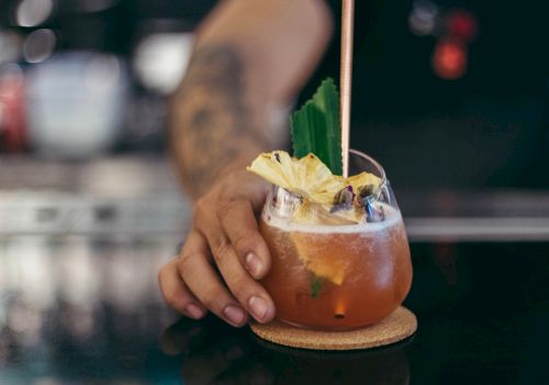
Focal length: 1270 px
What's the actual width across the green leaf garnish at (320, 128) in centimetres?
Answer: 2.9
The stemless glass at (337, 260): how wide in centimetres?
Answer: 9.0
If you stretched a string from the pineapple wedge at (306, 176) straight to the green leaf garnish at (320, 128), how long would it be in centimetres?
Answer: 4.4
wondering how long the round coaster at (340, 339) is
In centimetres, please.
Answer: 9.8
